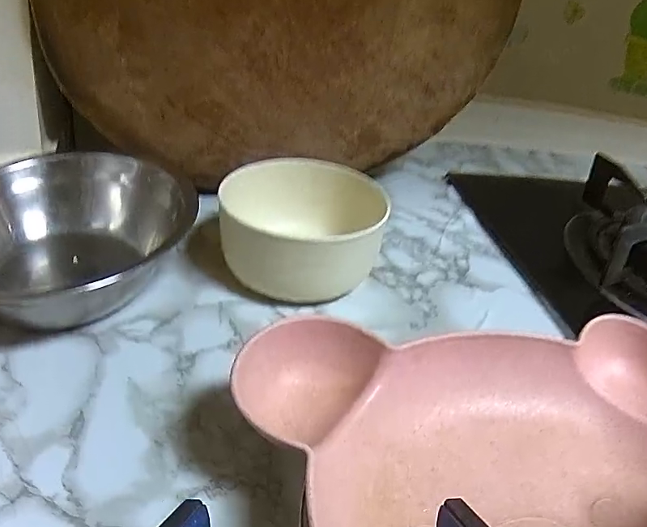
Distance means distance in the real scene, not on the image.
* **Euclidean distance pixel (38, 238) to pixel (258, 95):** 19.8 cm
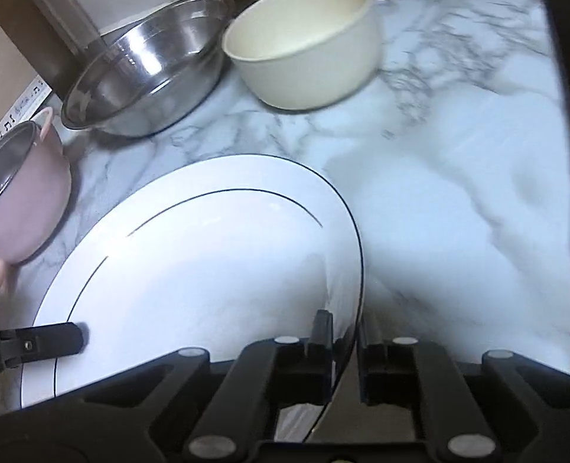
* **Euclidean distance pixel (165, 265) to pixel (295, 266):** 7.6 cm
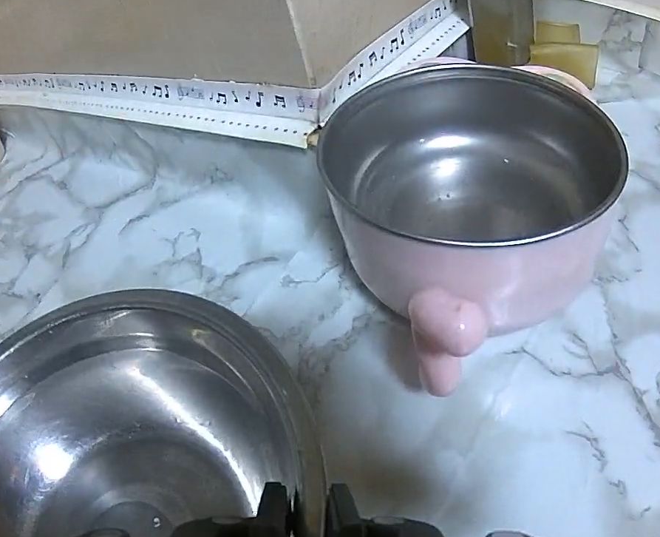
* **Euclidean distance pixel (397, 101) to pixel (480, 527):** 18.9 cm
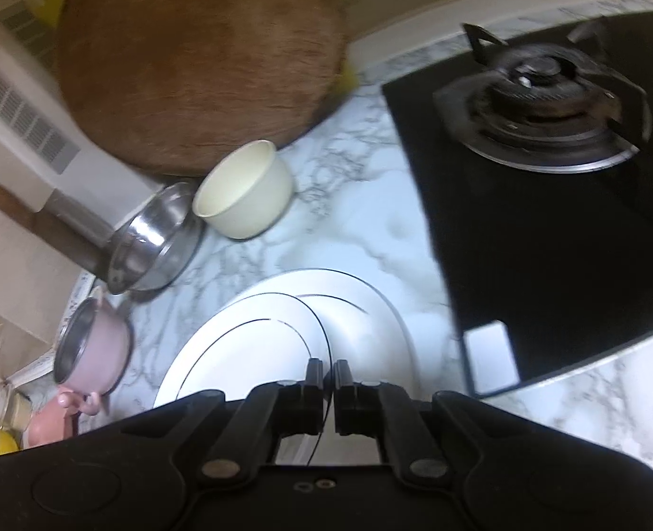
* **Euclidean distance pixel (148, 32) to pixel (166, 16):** 2.9 cm
